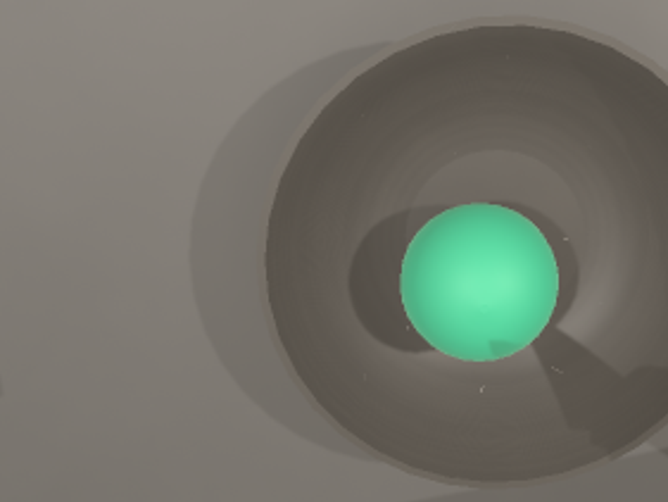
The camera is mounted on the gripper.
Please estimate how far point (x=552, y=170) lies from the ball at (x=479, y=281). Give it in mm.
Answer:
Roughly 69 millimeters
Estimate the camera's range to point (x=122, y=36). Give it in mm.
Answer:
Roughly 354 millimeters
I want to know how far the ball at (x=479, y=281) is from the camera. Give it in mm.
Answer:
Roughly 305 millimeters
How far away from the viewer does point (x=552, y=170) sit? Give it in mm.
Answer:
Roughly 349 millimeters
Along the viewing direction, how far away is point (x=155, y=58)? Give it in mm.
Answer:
Roughly 355 millimeters
